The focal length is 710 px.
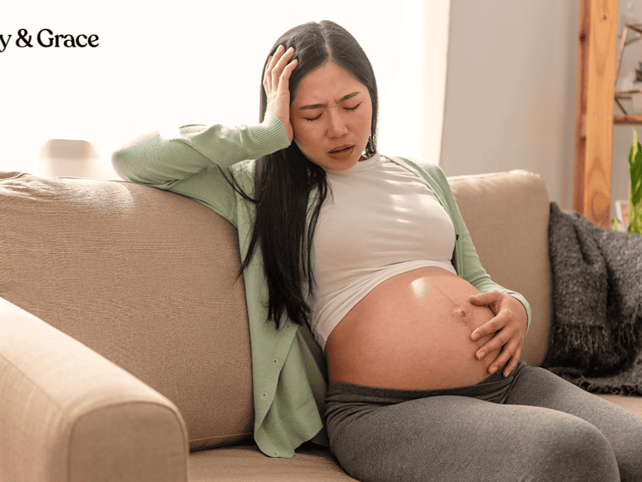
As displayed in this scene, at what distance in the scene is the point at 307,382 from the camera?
1.26 metres

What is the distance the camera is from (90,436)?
0.60 metres

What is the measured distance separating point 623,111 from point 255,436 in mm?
2135

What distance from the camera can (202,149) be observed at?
1.21m

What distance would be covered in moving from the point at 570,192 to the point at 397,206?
2.01m

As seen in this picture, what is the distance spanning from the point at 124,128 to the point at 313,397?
2.64ft

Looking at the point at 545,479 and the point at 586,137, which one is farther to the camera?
the point at 586,137

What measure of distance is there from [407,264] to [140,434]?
0.78 meters

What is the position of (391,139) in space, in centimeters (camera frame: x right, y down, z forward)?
(22, -32, 224)

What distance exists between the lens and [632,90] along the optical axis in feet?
8.77

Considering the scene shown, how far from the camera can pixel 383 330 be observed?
1189mm

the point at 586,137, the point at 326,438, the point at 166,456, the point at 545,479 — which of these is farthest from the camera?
the point at 586,137

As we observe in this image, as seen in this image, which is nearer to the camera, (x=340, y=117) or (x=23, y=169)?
(x=340, y=117)

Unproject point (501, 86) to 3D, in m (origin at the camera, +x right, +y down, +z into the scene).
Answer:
(0.70, -0.59, 2.72)

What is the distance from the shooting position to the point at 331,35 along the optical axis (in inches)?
51.4

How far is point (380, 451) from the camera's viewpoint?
1.06m

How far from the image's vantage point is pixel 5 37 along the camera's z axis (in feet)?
4.94

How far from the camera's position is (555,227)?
5.89 feet

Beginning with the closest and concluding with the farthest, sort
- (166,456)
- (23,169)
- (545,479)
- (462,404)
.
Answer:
(166,456) < (545,479) < (462,404) < (23,169)

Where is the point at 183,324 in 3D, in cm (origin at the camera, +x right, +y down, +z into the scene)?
(-23, 14, 116)

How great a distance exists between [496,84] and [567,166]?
1.99 ft

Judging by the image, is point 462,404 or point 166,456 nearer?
point 166,456

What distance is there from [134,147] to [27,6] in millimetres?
525
